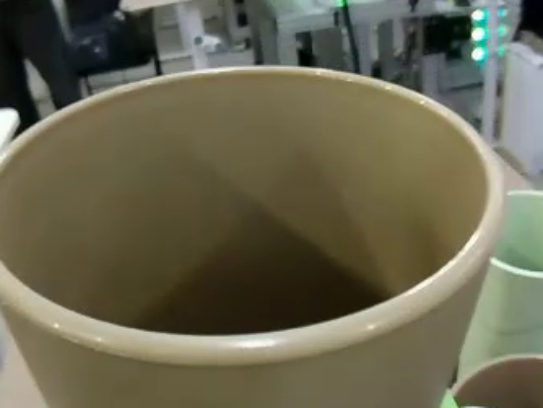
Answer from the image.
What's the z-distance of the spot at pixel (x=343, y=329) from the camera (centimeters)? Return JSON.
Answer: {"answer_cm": 6.1}
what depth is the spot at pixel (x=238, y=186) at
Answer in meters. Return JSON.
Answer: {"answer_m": 0.130}
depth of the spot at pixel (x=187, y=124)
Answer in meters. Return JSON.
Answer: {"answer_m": 0.121}
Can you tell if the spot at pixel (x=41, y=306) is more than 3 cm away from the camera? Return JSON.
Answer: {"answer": true}
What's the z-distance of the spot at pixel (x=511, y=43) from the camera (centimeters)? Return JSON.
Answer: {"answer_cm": 220.1}
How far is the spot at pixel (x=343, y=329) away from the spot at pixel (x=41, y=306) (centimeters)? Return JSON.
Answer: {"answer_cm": 3.4}
